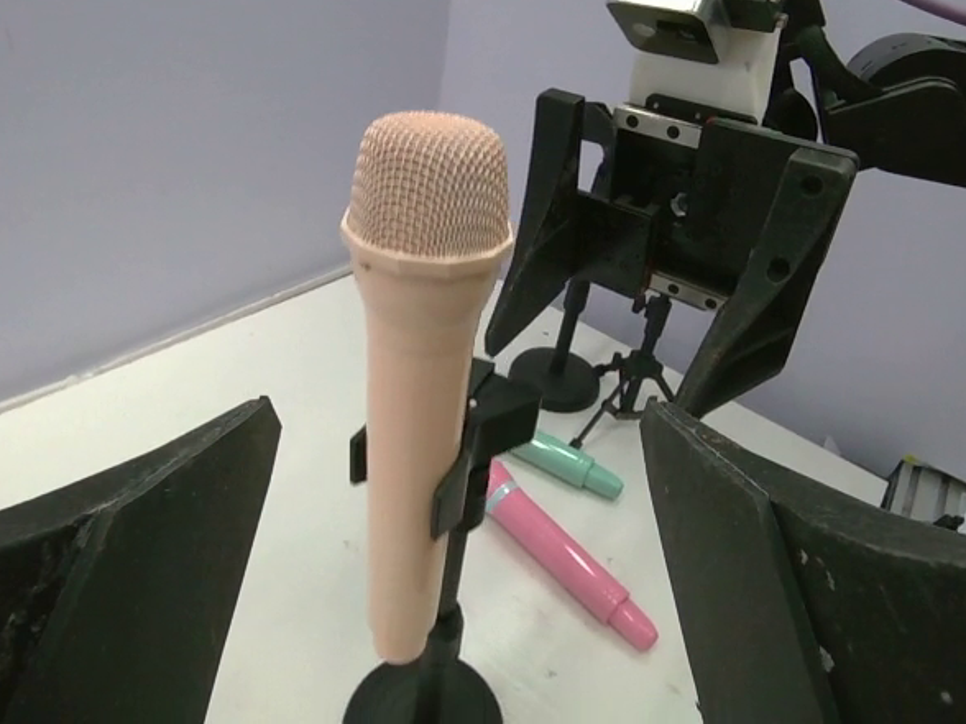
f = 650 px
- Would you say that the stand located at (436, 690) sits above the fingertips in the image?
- no
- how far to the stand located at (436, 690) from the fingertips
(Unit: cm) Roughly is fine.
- 34 cm
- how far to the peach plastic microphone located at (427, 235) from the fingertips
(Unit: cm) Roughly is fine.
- 5 cm
